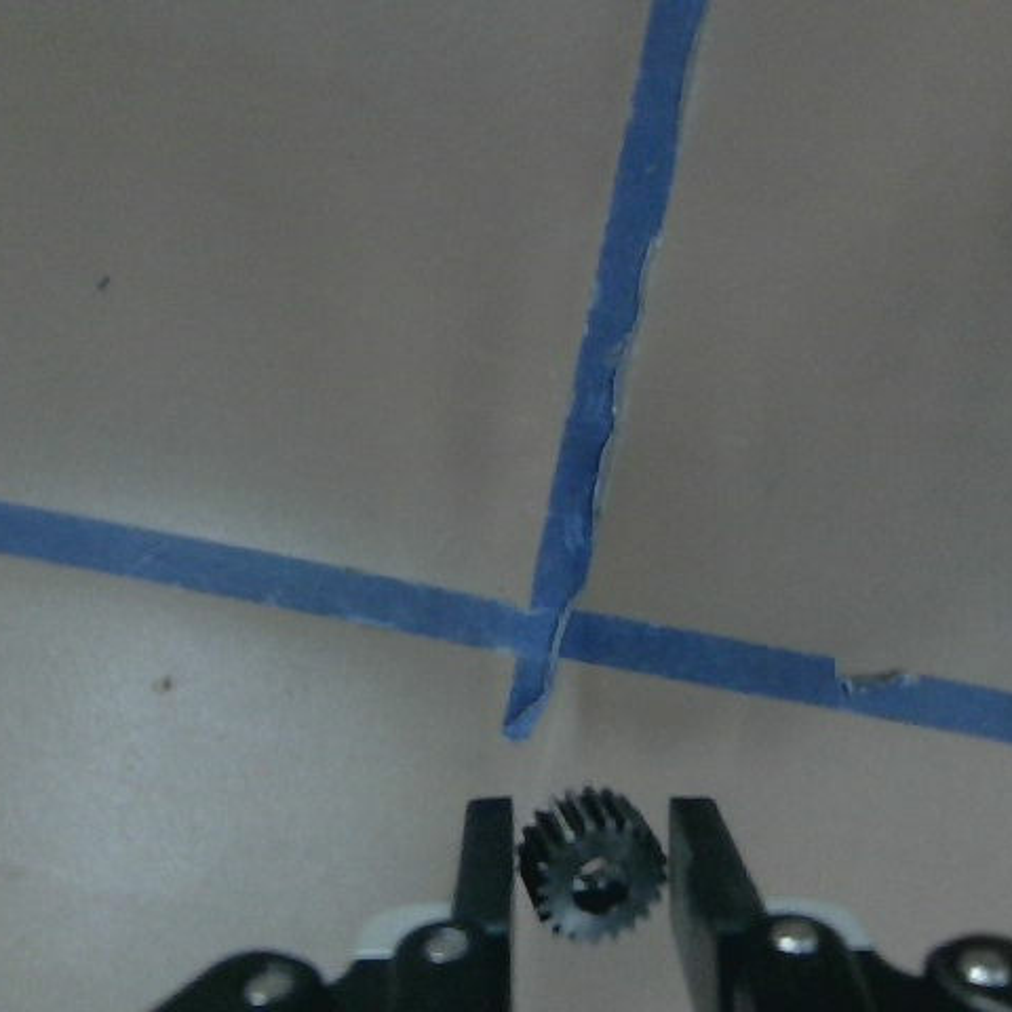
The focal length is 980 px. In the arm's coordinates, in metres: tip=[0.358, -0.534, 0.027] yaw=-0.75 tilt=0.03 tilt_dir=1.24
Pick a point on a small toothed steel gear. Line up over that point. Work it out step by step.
Small toothed steel gear: at (591, 859)
Where the gripper would land: (590, 858)
Gap right in the image ≈ 0.001 m
Gap up in the image ≈ 0.001 m
Image right, in the arm's axes = (cos(yaw), sin(yaw)) = (cos(-0.75), sin(-0.75)) = (0.732, -0.682)
Image up, in the arm's axes = (-sin(yaw), cos(yaw)) = (0.682, 0.732)
Move = gap right · image right + gap up · image up = 0.001 · (0.732, -0.682) + 0.001 · (0.682, 0.732) = (0.001, 0.000) m
Goal = tip + move = (0.358, -0.534) + (0.001, 0.000) = (0.359, -0.534) m
Length of the move = √(0.001² + 0.000²) = 0.001 m
Lined up before the move (within 0.02 m)? 0.001 < 0.02, so yes
